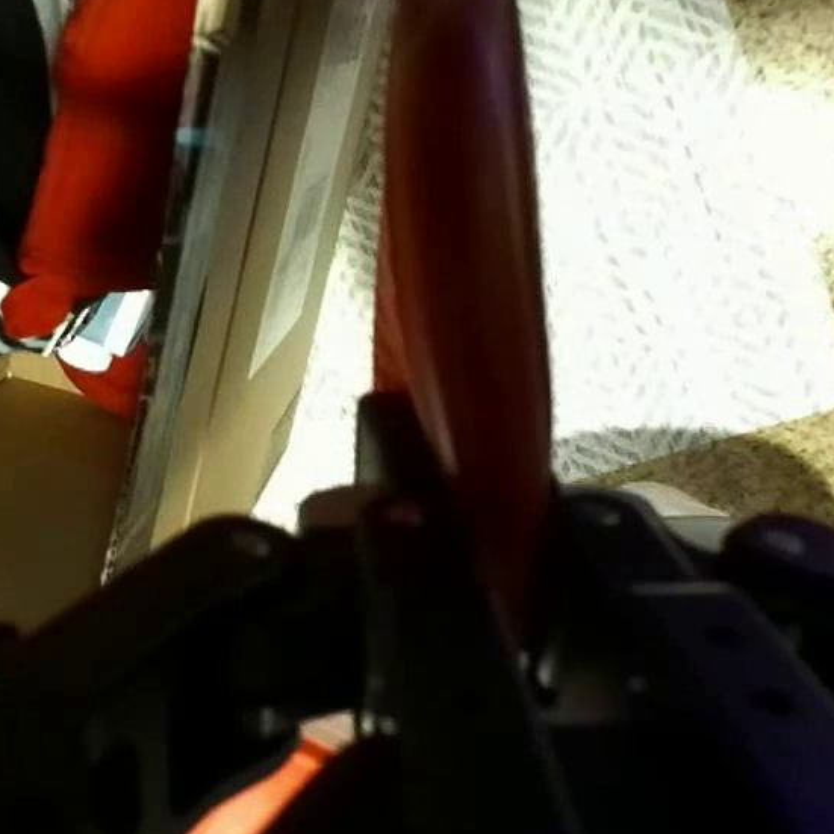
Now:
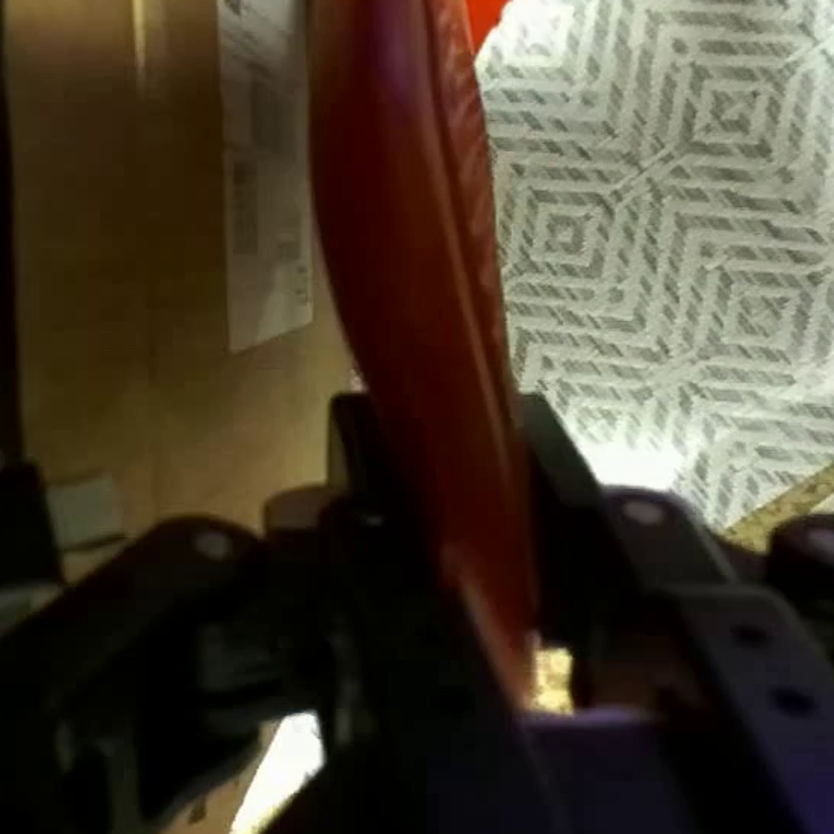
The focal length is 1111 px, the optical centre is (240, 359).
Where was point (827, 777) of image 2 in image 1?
on the gripper
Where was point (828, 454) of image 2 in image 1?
[619, 462]
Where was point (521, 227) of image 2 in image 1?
hidden
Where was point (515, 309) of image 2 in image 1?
hidden
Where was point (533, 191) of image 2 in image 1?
hidden
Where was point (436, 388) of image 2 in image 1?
moved
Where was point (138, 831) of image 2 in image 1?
on the gripper
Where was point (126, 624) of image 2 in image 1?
on the gripper
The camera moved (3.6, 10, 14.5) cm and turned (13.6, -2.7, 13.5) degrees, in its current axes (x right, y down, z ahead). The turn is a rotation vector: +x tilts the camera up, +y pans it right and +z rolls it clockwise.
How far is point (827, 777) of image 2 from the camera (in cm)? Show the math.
Same point in image 1: it moves with the camera, so can't triangulate
Estimated depth ≈ 7.8 cm
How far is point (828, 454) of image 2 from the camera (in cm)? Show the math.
Same point in image 1: (619, 462)
Lens distortion: small
With the camera's turn undone = (619, 462) rotated by (-13.6, 2.7, -13.5) degrees = (742, 635)
Disparity in y = 635 - 454 = 181 px
Pixels from centre = 635 - 359 = 276 px
Depth = (focal length × move down - pixels from centre × move ahead) / disparity = (1111 × 10 - 276 × 14.5) / 181 = (11110 - 4002) / 181 = 7108 / 181 = 39.3 cm
